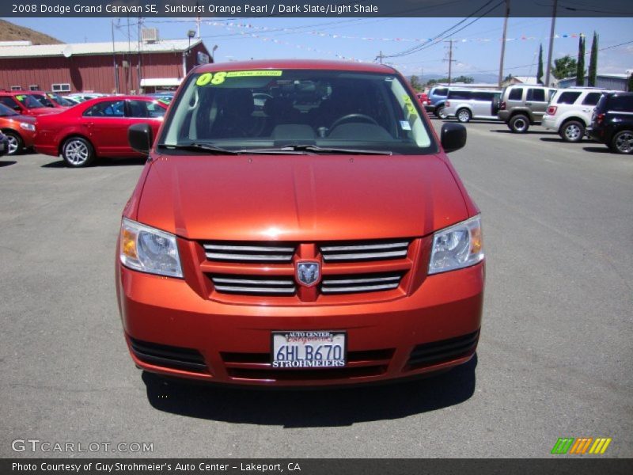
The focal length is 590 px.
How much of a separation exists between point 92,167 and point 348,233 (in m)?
12.3

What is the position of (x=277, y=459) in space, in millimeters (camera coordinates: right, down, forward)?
(-184, 1042, 2766)

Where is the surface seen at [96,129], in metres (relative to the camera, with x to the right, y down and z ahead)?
(-5.03, -2.47, 13.45)

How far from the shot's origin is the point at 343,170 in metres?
3.34

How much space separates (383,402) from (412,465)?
58cm

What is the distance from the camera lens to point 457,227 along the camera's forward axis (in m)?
3.01

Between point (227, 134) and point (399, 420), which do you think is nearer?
point (399, 420)

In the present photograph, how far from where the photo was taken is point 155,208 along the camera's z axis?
2994mm

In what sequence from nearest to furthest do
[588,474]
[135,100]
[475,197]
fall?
[588,474] → [475,197] → [135,100]

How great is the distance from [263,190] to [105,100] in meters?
11.9

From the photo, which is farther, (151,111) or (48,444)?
(151,111)

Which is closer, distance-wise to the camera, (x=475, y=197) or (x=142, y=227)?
(x=142, y=227)

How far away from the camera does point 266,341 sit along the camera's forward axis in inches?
106

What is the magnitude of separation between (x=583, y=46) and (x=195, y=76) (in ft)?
217

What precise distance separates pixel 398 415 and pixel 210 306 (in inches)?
47.9

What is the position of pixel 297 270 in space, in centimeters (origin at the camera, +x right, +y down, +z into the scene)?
(-9, 15, 271)

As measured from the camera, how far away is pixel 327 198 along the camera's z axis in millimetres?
2984

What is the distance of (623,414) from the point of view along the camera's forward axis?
316cm

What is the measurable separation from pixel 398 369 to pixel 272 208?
988mm

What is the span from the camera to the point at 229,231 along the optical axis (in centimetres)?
276

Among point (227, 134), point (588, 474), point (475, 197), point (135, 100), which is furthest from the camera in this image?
point (135, 100)

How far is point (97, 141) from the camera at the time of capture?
13516 mm

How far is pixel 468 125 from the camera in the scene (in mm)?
33031
